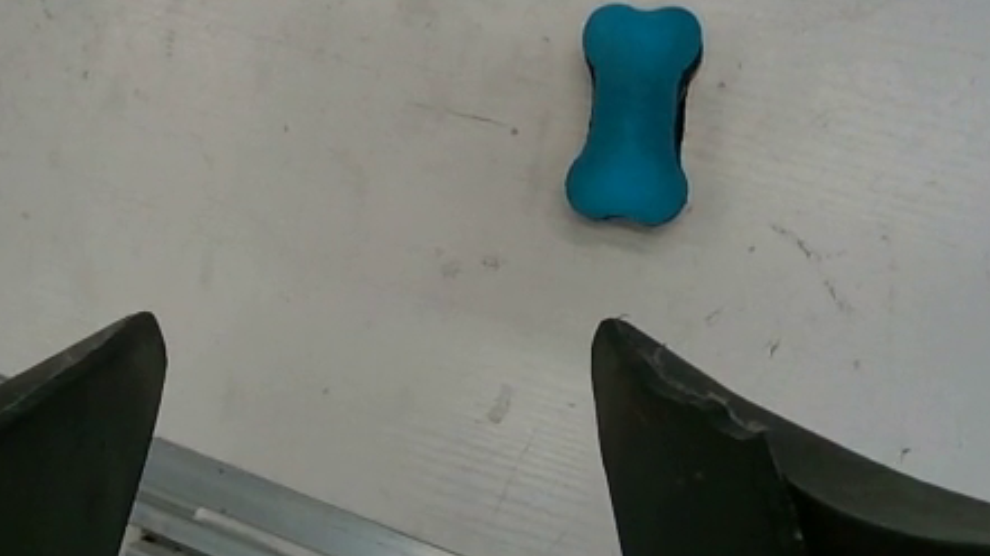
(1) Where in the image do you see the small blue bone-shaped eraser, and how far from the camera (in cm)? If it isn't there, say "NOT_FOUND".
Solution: (634, 108), 29cm
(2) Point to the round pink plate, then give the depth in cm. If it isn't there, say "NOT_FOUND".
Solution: NOT_FOUND
